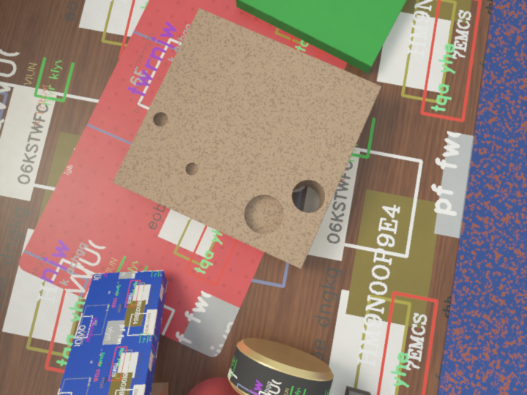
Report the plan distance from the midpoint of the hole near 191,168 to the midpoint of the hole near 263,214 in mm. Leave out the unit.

76

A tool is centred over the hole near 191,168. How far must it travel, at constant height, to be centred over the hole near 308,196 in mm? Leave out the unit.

107

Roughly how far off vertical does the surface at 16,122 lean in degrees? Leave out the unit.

90

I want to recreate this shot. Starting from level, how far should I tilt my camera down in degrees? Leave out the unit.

83

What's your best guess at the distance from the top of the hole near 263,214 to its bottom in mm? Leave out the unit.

8

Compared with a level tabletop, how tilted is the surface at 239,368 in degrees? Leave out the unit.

56

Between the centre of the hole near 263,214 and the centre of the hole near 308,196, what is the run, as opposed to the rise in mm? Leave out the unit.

43

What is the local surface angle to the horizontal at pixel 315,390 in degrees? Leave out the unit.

37

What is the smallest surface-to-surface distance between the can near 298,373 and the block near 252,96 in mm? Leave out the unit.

72

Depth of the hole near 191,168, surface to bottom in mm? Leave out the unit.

6

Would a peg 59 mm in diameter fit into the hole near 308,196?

no

